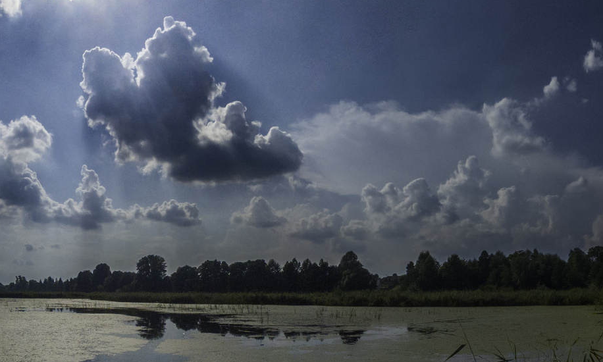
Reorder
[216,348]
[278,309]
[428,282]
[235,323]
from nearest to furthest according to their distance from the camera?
[216,348]
[235,323]
[278,309]
[428,282]

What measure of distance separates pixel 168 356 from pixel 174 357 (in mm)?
123

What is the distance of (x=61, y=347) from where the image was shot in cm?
812

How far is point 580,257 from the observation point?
4289cm

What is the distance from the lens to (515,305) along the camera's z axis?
2262 cm

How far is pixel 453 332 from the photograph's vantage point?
1114 cm

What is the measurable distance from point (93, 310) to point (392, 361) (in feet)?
51.1

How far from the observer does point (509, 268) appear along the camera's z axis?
42.3m

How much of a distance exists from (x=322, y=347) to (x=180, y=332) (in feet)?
13.2

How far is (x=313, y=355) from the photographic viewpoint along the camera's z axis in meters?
7.79

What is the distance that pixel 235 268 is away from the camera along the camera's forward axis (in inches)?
1895

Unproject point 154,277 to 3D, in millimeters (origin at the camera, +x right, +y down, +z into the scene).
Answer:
(-16721, 10982, 51990)

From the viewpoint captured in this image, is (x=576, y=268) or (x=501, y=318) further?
(x=576, y=268)

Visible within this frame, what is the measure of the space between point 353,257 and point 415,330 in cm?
3395

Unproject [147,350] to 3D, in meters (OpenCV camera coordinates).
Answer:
(-2.77, 3.05, 8.08)

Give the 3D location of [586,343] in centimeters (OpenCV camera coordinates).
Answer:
(452, 271, 849)

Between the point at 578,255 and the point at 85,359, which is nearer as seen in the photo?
the point at 85,359

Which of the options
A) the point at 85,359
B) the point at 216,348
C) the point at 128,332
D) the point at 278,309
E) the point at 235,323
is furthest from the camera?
the point at 278,309

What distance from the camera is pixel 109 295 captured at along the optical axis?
34.6 m

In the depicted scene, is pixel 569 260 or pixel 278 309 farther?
pixel 569 260

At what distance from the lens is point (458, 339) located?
9.73m

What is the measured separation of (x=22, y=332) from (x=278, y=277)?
1455 inches

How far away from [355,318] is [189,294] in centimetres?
1657
